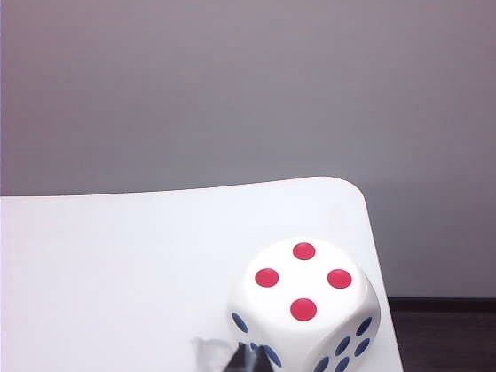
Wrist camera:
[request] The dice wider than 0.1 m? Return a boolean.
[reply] false
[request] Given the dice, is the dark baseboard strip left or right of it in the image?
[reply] right
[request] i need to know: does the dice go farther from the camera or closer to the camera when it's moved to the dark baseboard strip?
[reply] farther
